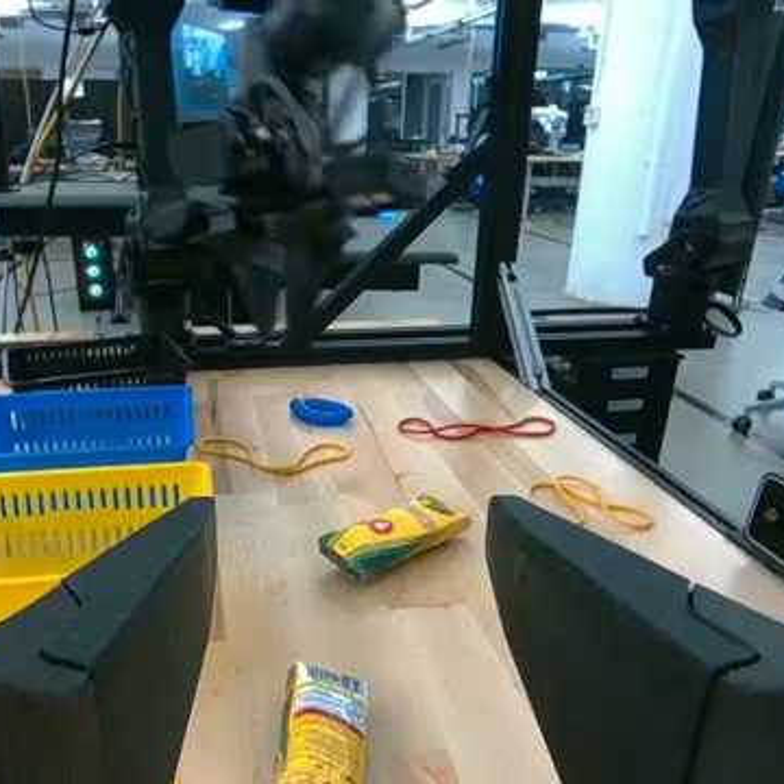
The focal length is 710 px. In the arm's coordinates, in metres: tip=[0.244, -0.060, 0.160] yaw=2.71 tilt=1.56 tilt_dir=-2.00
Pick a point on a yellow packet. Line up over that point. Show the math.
Yellow packet: pixel (327, 695)
Where the gripper would land: below the picture
Offset right in the picture ≈ 0.002 m
Offset up in the picture ≈ 0.131 m
Picture right, in the arm's axes = (cos(yaw), sin(yaw)) = (cos(2.71), sin(2.71)) = (-0.908, 0.418)
Picture up, in the arm's axes = (-sin(yaw), cos(yaw)) = (-0.418, -0.908)
Move = offset right * picture right + offset up * picture up = 0.002 * (-0.908, 0.418) + 0.131 * (-0.418, -0.908) = (-0.057, -0.118) m
New position = tip + move = (0.244, -0.060) + (-0.057, -0.118) = (0.187, -0.178) m
Distance to move = sqrt((-0.057)^2 + (-0.118)^2) = 0.131 m
Lined up to begin with (within 0.02 m)? 0.131 >= 0.02, so no
